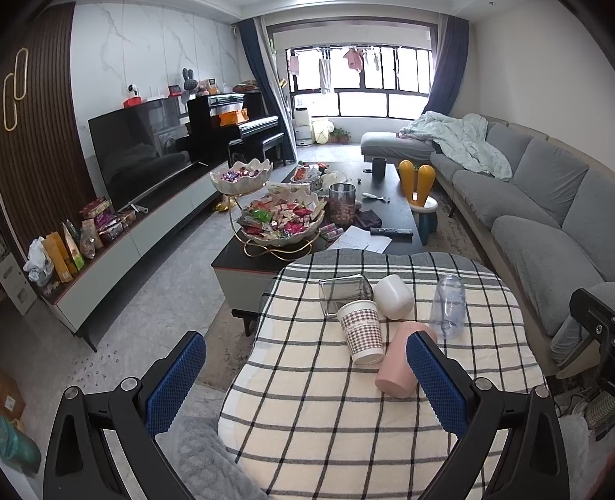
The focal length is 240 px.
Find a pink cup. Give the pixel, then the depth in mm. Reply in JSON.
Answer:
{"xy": [399, 363], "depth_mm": 298}

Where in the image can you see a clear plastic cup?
(448, 306)

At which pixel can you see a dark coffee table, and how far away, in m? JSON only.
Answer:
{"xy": [387, 205], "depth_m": 1.044}

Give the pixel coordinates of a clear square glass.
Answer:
[344, 292]

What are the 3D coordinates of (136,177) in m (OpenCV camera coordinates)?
(-1.279, -0.567, 1.439)

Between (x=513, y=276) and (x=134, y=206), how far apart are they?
2.246 meters

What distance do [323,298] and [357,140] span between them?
4.648 m

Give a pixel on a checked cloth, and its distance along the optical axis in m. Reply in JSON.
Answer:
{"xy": [328, 411], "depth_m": 0.301}

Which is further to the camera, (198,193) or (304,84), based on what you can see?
(304,84)

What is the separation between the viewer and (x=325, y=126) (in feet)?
14.226

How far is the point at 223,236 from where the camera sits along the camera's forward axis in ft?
5.713

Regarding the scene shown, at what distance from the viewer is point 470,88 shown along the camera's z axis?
2.190 m

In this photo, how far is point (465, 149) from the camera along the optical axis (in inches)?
67.80

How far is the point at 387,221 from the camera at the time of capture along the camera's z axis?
908 mm

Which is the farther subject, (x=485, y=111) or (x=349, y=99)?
(x=349, y=99)

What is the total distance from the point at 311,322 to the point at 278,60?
4.534m

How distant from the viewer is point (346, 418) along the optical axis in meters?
0.288

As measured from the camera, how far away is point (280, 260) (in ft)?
2.480

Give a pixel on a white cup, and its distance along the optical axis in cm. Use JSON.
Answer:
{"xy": [393, 296], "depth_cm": 41.3}

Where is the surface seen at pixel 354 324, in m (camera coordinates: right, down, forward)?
(0.074, 0.116, 0.366)

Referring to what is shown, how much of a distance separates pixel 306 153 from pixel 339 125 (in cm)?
117.7

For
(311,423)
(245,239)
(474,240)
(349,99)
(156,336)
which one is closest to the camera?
(311,423)

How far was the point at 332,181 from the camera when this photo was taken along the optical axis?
1.086 meters
